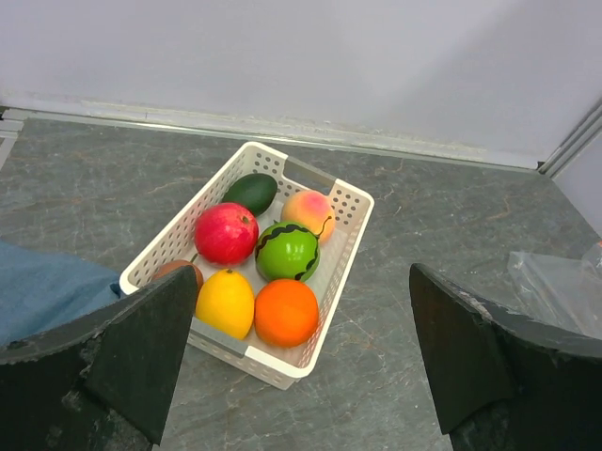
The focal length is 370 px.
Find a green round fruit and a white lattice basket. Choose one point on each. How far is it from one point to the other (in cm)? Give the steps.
Green round fruit: at (287, 249), depth ~ 43.8 cm
White lattice basket: at (280, 366), depth ~ 34.2 cm
Difference across the image ~ 10.4 cm
Depth difference = 43.8 - 34.2 = 9.6 cm
Straight-line distance = sqrt(difference across the image**2 + depth difference**2) = sqrt(10.4**2 + 9.6**2) = 14.2 cm
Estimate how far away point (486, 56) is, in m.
0.687
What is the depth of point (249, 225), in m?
0.457
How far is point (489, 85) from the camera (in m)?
0.737
